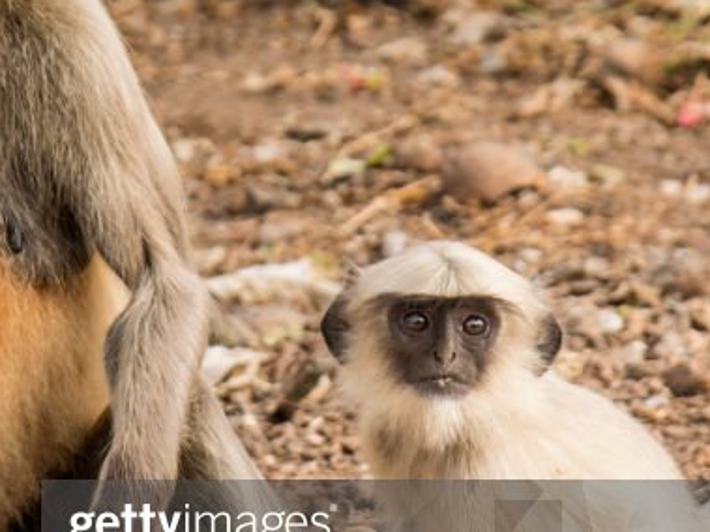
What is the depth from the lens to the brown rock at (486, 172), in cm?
562.5
